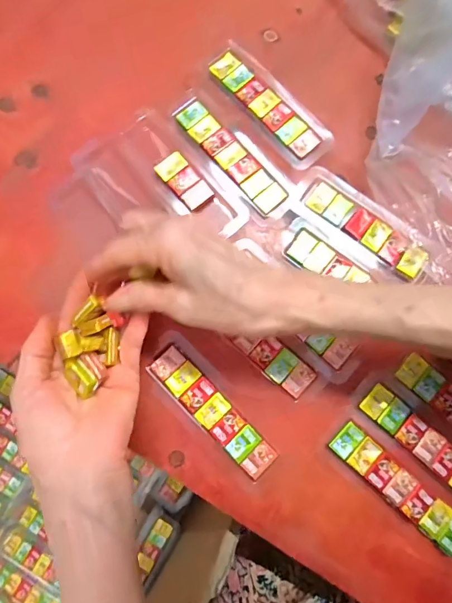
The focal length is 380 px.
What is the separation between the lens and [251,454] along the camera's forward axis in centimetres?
28.5

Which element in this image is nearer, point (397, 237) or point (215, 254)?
point (215, 254)

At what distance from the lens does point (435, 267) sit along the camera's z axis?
0.313m

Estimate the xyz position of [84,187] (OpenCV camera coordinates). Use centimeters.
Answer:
(-12.2, -9.8, 32.3)

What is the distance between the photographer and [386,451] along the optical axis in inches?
11.32

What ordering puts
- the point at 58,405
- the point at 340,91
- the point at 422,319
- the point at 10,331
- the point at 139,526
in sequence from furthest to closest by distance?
the point at 139,526
the point at 340,91
the point at 10,331
the point at 58,405
the point at 422,319

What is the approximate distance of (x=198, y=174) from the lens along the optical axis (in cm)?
32.3

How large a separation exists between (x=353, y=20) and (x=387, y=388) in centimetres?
33.9

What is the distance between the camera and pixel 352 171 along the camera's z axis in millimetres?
329

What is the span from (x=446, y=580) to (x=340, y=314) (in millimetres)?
243

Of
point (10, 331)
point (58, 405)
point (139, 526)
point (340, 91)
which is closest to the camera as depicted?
point (58, 405)

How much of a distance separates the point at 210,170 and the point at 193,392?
18.7 centimetres

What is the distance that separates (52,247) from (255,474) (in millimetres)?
249

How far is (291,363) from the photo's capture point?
0.973ft

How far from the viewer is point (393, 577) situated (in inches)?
11.25

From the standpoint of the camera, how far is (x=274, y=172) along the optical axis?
1.064 ft

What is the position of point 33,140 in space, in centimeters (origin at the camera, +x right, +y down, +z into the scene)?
(-17.1, -14.3, 33.4)

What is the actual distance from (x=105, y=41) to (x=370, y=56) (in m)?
0.248

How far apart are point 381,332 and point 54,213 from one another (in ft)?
0.911

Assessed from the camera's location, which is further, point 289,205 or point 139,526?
point 139,526

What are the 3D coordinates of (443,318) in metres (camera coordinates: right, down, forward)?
(0.119, 0.009, 0.205)

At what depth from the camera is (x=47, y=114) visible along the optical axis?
338 mm

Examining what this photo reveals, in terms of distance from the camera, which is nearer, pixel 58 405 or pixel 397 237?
pixel 58 405
